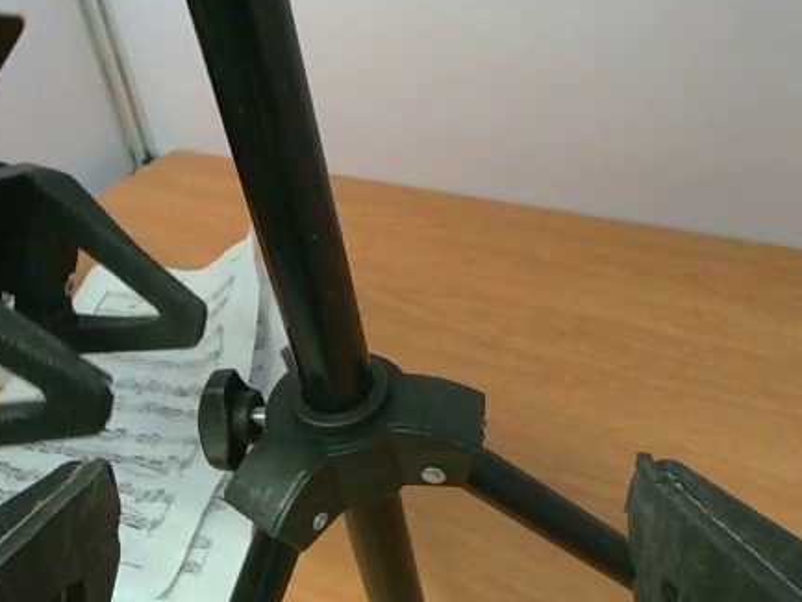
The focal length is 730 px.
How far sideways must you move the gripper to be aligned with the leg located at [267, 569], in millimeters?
28 millimeters to the left.
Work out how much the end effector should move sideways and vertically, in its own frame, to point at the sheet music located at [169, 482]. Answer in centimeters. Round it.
Shift 13 centimeters to the left and 28 centimeters down.
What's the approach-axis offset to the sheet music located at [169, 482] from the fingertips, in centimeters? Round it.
29 centimeters or so.
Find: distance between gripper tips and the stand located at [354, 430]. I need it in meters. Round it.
I estimate 0.09 meters.
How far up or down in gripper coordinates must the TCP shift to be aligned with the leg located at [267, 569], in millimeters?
For the arm to point straight at the leg located at [267, 569], its up/down shift in the gripper frame is 90 millimeters down.
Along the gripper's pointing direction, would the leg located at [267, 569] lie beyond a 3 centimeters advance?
yes
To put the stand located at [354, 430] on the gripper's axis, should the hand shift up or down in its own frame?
To aim directly at the stand located at [354, 430], the end effector must shift, in its own frame, down.
